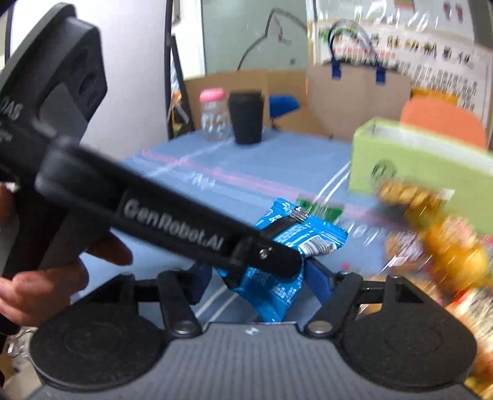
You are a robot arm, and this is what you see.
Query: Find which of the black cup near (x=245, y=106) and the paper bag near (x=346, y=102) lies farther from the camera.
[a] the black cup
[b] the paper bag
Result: b
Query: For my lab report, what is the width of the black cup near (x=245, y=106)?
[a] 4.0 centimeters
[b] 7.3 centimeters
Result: b
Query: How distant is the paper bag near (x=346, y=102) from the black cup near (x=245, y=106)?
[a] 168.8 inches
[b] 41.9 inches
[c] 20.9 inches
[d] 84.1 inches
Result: c
